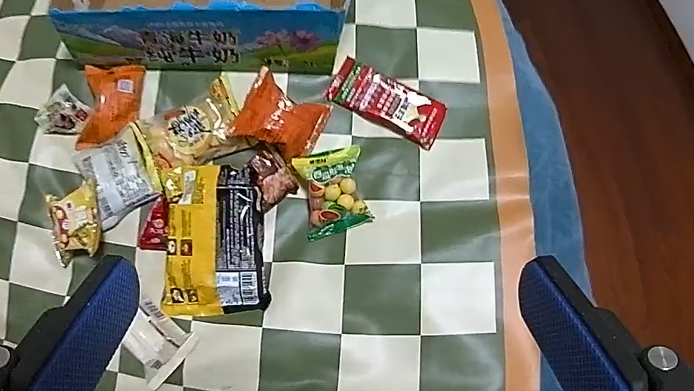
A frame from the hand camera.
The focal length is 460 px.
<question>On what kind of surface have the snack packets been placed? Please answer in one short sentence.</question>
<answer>They have been placed on a green-and-white checked covering with an orange border.</answer>
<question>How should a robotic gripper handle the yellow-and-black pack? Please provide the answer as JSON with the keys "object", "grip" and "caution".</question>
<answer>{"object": "yellow-and-black pack", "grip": "close gently across the narrower width of the pack", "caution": "avoid squeezing hard, and take care not to drag the neighbouring packets"}</answer>
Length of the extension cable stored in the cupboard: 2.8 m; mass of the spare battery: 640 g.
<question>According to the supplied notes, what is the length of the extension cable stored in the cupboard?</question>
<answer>2.8 m</answer>
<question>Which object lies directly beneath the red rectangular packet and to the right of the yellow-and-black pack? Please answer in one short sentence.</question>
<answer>A green packet with pictures of round yellow and reddish pieces lies there.</answer>
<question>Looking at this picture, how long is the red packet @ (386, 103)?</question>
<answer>0.143 m</answer>
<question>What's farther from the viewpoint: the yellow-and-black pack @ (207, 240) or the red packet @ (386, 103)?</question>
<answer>the red packet</answer>
